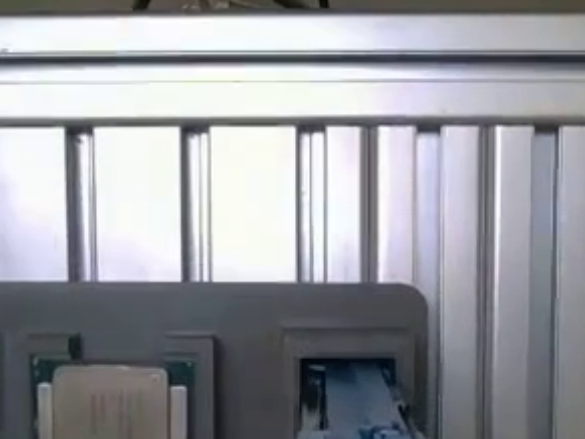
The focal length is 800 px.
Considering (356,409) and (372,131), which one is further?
(372,131)

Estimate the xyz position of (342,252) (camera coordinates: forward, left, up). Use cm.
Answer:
(27.1, -1.7, -1.2)

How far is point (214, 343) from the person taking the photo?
10.10 inches

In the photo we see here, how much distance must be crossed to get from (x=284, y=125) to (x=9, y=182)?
0.313ft

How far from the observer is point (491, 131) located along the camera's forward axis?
274mm

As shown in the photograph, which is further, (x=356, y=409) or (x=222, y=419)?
(x=222, y=419)

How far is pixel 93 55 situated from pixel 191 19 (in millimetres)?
35

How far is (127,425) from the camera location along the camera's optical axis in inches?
9.73

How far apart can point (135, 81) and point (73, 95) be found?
0.02 meters

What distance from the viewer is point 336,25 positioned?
0.906ft

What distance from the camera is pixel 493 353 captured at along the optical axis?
26.9cm

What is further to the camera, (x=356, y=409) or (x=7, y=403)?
(x=7, y=403)

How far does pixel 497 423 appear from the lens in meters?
0.27

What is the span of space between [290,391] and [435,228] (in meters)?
0.07

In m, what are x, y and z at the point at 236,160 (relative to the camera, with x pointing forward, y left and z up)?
(0.274, 0.019, 0.019)

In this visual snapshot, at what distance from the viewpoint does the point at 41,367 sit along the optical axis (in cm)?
25.4

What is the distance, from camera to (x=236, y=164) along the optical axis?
274mm

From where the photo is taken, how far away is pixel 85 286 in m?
0.26

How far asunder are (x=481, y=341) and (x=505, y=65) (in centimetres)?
9.4

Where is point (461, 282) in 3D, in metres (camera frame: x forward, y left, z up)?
(0.271, -0.058, -0.022)

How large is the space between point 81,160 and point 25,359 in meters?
0.07
